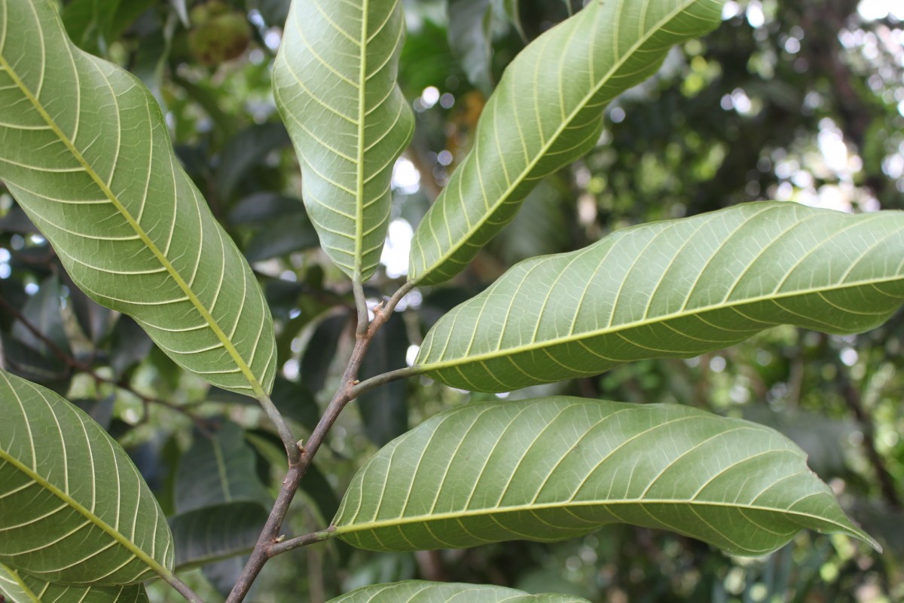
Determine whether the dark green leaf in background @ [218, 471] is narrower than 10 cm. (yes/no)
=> Yes.
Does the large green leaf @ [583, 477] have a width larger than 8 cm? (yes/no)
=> No.
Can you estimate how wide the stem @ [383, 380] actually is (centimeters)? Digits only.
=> 0.3
